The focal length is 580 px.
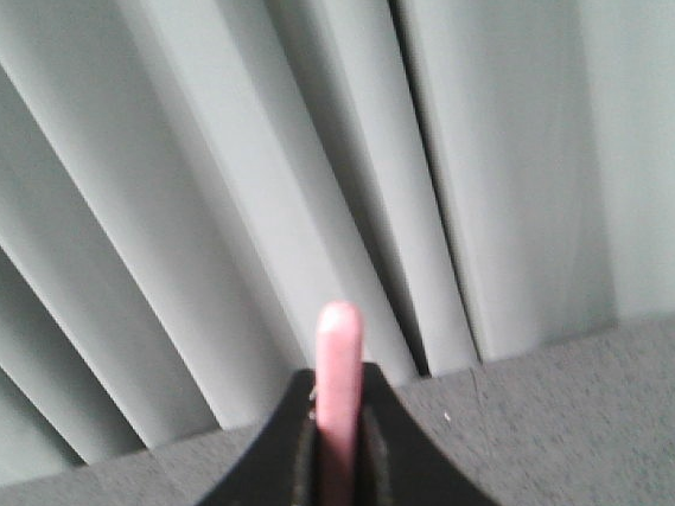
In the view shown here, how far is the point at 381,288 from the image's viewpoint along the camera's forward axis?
18.49 inches

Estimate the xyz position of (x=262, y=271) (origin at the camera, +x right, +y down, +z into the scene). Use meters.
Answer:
(-0.065, 0.016, 0.505)

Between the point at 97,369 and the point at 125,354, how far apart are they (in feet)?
0.081

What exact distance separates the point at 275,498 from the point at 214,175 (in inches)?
16.36

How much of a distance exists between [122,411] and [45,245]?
0.579 ft

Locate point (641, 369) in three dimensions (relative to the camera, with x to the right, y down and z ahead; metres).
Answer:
(0.214, 0.082, 0.417)

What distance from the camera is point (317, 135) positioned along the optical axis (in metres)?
0.409

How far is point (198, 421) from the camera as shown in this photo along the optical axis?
0.568 metres

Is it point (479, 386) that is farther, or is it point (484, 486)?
point (479, 386)

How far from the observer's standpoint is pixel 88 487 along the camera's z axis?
530 mm

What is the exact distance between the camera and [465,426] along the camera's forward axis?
0.430 meters

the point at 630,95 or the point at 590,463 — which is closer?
the point at 590,463

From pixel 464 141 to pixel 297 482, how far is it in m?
0.352

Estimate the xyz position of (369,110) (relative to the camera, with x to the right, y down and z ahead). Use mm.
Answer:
(21, -93, 383)

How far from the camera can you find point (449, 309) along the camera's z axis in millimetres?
463

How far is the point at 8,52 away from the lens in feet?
1.213

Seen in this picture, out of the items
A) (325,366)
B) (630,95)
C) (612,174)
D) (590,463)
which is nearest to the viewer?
(325,366)

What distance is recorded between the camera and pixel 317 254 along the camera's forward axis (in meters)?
0.435

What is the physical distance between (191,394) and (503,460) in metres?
0.301

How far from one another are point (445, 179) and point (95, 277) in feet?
0.980

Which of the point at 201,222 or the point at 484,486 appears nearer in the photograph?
the point at 484,486

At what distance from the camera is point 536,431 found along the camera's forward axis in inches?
15.86

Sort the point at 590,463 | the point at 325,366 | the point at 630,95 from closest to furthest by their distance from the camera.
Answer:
the point at 325,366 → the point at 590,463 → the point at 630,95
